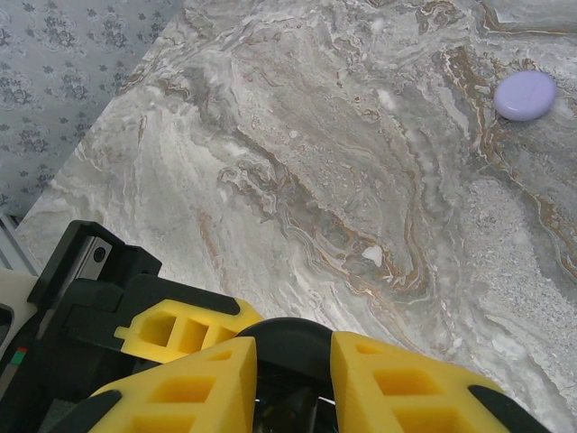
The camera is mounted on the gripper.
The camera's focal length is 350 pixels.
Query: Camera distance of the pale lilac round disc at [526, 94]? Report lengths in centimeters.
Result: 32.2
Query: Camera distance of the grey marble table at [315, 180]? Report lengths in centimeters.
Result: 40.0
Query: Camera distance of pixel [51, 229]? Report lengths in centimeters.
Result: 55.2
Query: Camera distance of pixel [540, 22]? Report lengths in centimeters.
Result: 35.8
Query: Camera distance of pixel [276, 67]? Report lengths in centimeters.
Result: 47.8
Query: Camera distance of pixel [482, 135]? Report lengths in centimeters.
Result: 34.4
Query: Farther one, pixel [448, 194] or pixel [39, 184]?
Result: pixel [39, 184]
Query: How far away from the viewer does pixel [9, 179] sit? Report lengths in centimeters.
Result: 59.7
